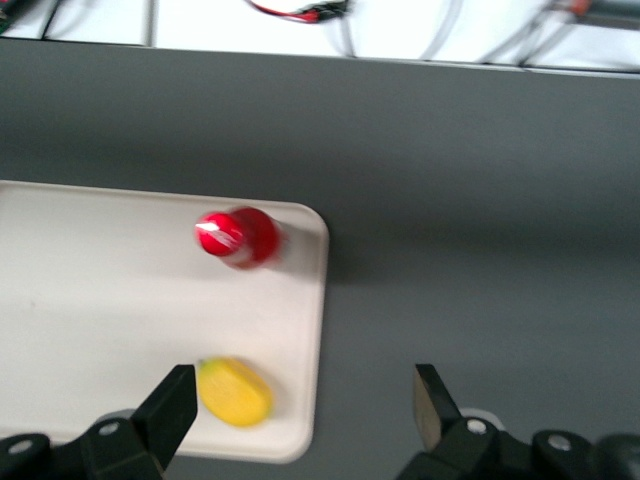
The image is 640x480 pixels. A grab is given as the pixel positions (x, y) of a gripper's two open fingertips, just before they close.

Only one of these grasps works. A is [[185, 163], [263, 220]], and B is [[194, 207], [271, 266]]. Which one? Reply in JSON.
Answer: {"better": "B", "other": "slips"}

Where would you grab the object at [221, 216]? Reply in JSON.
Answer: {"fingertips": [[228, 277], [254, 202]]}

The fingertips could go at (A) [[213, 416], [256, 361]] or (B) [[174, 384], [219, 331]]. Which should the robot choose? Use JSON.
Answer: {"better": "A", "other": "slips"}

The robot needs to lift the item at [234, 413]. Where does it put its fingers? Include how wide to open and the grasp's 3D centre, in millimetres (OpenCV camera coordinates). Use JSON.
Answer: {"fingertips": [[195, 375], [279, 396]], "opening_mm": 89, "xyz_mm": [-89, 149, 394]}

